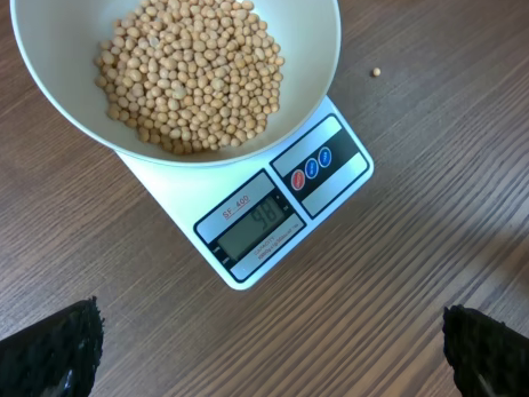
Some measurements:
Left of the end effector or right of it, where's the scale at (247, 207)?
Left
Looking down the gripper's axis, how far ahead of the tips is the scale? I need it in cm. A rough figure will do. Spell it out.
Seventeen centimetres
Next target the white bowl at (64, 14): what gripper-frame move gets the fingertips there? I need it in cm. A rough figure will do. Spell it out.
Twelve centimetres to the left, seven centimetres up, sixteen centimetres forward
